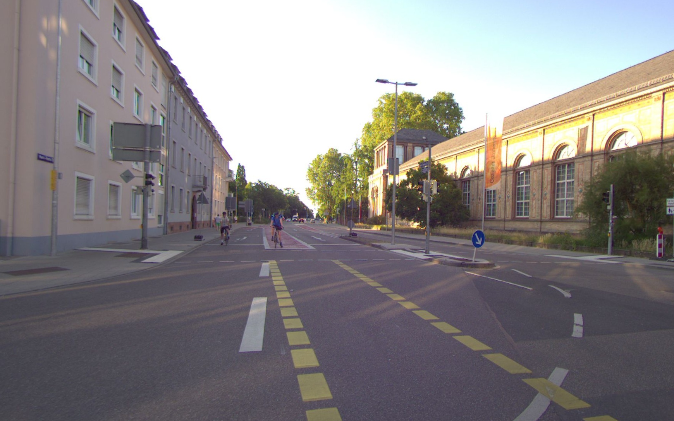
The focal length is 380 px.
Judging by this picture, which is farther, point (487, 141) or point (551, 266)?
point (487, 141)

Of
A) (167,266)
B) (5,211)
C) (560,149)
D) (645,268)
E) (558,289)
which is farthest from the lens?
(560,149)

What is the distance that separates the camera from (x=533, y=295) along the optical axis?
7.35 metres

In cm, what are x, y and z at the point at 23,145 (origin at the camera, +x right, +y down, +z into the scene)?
(-945, -188, 1185)

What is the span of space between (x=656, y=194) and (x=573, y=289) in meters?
15.2

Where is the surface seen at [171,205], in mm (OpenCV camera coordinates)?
(-13198, -402, 30851)

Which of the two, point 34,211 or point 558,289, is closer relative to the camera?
point 558,289

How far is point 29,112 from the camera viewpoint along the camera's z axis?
11909mm

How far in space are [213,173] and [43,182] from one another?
41197 mm

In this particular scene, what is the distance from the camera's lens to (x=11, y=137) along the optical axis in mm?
11728

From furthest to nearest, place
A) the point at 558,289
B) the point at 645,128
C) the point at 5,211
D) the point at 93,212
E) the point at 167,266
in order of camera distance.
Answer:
1. the point at 645,128
2. the point at 93,212
3. the point at 5,211
4. the point at 167,266
5. the point at 558,289

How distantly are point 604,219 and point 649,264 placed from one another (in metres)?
6.87

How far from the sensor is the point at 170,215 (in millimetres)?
30633

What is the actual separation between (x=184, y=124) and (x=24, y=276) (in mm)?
28073

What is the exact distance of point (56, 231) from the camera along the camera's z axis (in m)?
13.6

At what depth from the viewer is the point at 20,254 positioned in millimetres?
11329

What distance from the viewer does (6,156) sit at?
11667mm

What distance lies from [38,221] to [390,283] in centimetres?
1142

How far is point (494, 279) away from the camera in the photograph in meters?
9.13

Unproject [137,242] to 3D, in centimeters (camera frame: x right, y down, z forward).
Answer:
(-884, 139, 1719)

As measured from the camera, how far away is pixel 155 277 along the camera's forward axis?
9034 millimetres

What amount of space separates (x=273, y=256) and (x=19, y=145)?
8.25 metres
